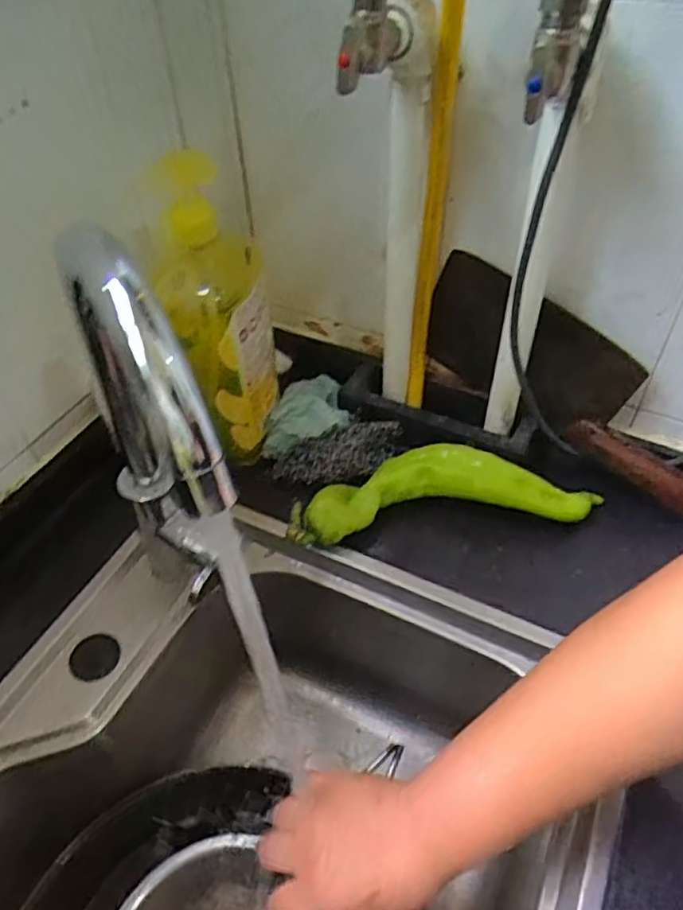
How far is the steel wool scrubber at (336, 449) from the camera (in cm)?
59.7
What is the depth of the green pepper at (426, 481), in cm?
56.3
